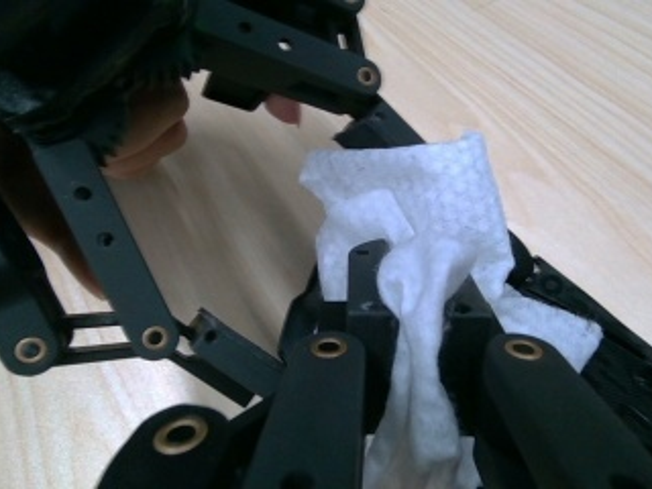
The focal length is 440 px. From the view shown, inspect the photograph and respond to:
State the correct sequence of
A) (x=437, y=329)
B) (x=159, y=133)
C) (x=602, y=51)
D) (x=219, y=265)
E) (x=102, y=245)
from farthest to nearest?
(x=602, y=51) > (x=219, y=265) > (x=159, y=133) > (x=102, y=245) > (x=437, y=329)

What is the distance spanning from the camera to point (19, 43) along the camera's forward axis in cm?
8.8

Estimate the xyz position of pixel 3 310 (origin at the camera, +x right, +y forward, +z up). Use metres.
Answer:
(-0.064, 0.092, -0.013)

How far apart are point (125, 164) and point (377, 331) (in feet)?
0.36

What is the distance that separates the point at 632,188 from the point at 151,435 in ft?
0.62

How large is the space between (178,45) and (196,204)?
0.09 meters

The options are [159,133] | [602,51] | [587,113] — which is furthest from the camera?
[602,51]

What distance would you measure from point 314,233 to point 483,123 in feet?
0.31

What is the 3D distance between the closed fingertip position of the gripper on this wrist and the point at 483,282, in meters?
0.03

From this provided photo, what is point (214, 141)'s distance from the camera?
8.06 inches

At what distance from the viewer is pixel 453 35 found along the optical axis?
0.23 meters

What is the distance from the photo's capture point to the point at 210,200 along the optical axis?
0.612 feet

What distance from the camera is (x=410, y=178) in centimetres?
8.7

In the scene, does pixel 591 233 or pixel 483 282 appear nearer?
pixel 483 282

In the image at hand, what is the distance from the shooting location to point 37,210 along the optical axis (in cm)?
10.9

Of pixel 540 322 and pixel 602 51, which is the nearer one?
pixel 540 322

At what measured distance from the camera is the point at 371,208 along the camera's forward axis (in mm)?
88

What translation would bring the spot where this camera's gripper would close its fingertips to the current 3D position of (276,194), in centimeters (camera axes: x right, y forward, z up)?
(-3.7, 7.3, 2.7)

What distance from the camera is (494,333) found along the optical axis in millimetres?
72

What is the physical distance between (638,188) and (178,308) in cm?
18.3

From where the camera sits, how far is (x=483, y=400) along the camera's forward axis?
6.5 cm

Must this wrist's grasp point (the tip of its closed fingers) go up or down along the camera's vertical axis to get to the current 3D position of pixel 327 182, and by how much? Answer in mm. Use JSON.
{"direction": "up", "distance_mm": 20}

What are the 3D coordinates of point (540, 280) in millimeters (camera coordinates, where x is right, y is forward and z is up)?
(46, 92, -8)

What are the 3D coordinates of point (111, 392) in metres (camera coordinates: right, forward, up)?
(-0.069, 0.148, -0.048)

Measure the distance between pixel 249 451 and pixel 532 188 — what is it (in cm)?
15.5

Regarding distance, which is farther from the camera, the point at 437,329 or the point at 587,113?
the point at 587,113

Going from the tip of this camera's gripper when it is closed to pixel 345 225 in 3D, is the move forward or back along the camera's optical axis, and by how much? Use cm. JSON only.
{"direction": "back", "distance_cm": 2.2}
